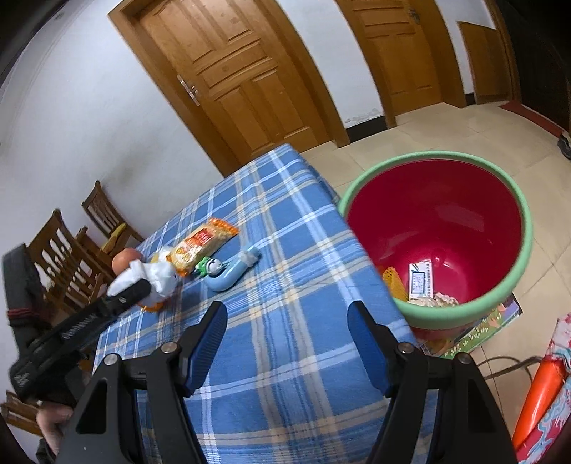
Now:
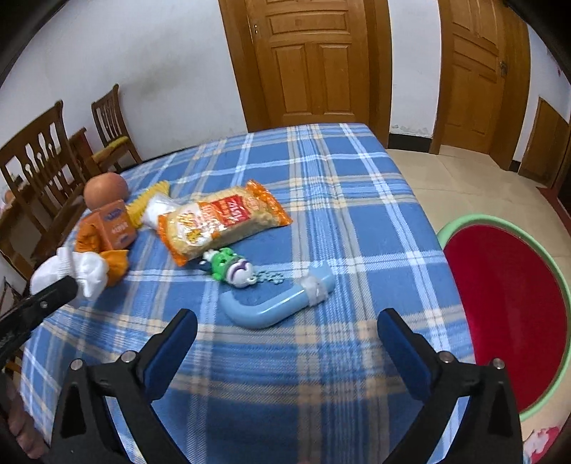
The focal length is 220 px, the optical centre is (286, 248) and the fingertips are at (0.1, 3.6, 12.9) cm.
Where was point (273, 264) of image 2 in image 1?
[231, 257]
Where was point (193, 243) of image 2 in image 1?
[187, 261]
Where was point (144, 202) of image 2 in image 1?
[156, 257]
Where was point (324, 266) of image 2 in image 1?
[255, 245]
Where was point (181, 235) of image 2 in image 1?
[179, 259]
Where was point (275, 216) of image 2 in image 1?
[228, 232]
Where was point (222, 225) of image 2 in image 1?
[200, 246]
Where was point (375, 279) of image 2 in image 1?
[284, 239]
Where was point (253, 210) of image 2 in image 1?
[213, 232]
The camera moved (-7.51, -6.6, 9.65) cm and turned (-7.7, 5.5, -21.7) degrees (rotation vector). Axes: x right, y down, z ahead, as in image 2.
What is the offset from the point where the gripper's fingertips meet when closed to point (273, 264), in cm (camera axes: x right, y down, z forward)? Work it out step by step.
Same point in image 1: (231, 257)
Lens distortion: small
With the camera's turn undone = (231, 257) rotated by (7.7, -5.5, 21.7) degrees = (214, 202)
Disparity in y = 202 - 264 = -62 px
Pixels from centre = 202 - 248 = -46 px
Depth = (focal length * move down - pixels from centre * move ahead) / disparity = (220 * (-6.6) - (-46) * 9.65) / (-62) = (-1452 - (-443.9)) / (-62) = -1008.1 / (-62) = 16.3 cm
Right of the camera = (x - centre x) * depth / focal length = (273 - 286) * 16.3 / 220 = -1.0 cm
Down from the camera = (y - centre y) * depth / focal length = (264 - 248) * 16.3 / 220 = 1.2 cm
From the fingertips = (right, down, depth) - fingertips = (-1.0, 1.2, 16.3) - (0.1, 3.6, 12.9) = (-1.1, -2.4, 3.4) cm
Between the fingers? no
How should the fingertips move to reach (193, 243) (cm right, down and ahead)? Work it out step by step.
Same point in image 1: (187, 261)
Lens distortion: small
With the camera's turn undone = (187, 261) rotated by (7.7, -5.5, 21.7) degrees = (167, 188)
Disparity in y = 188 - 243 = -55 px
Pixels from centre = 188 - 248 = -60 px
Depth = (focal length * move down - pixels from centre * move ahead) / disparity = (220 * (-6.6) - (-60) * 9.65) / (-55) = (-1452 - (-579)) / (-55) = -873 / (-55) = 15.9 cm
Right of the camera ~ -7.1 cm
Down from the camera ~ -0.3 cm
From the fingertips = (right, down, depth) - fingertips = (-7.1, -0.3, 15.9) - (0.1, 3.6, 12.9) = (-7.2, -3.9, 3.0) cm
Between the fingers? no
